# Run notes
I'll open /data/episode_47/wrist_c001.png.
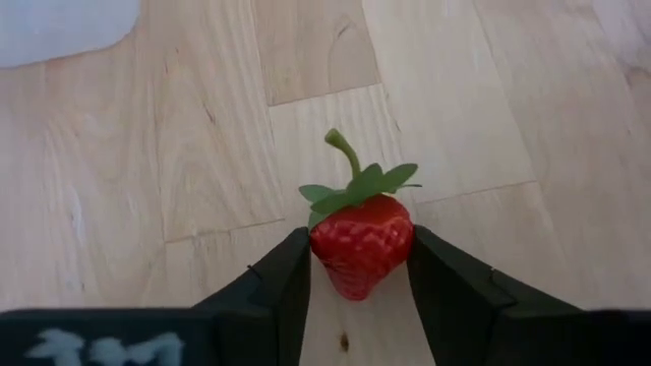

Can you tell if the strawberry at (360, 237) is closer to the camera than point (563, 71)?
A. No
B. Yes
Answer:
B
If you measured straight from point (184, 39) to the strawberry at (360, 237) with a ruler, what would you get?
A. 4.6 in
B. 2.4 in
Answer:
A
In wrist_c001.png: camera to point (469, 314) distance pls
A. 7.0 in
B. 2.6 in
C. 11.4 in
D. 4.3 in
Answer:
B
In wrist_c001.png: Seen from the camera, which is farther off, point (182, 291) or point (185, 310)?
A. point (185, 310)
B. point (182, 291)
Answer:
B
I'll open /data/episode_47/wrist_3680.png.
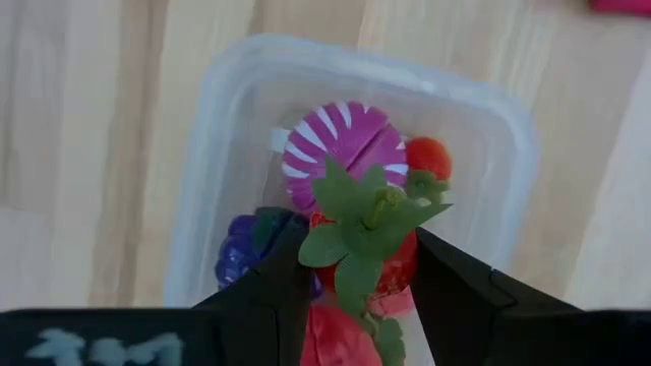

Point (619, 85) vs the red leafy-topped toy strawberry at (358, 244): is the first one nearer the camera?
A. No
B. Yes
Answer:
A
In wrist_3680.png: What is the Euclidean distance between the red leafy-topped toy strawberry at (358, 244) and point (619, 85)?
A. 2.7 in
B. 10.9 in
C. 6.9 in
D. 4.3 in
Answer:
C
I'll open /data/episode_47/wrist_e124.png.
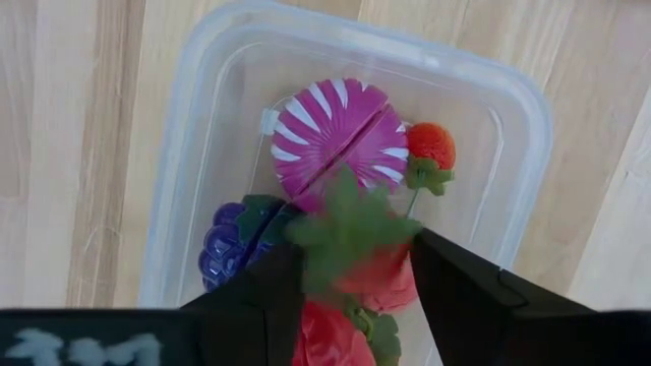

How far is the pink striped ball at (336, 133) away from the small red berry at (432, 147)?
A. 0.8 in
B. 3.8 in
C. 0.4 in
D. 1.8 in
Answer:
D
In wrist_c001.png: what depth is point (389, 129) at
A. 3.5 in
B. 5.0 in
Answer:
B
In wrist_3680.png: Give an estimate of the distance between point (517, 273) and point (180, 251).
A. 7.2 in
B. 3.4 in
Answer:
A
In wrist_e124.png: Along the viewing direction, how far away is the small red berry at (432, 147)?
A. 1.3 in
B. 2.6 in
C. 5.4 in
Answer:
C
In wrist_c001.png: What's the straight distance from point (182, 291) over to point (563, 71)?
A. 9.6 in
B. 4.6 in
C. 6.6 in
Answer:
C
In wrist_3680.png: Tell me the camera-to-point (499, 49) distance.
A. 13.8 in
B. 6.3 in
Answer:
B
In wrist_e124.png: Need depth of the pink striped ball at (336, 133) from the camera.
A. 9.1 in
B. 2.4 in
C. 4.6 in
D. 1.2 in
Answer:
C
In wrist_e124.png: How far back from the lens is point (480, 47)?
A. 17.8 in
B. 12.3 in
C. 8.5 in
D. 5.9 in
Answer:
D
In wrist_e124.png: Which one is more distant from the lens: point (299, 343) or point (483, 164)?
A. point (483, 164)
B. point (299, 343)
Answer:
A
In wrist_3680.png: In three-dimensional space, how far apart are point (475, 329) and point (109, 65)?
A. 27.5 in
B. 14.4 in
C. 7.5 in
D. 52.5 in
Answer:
C
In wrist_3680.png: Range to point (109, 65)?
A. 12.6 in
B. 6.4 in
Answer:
B
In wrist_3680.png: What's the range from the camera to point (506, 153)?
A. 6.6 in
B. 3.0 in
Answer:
A
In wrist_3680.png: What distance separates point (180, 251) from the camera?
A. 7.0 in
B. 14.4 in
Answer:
A
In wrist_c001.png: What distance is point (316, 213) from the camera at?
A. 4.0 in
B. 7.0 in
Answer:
A
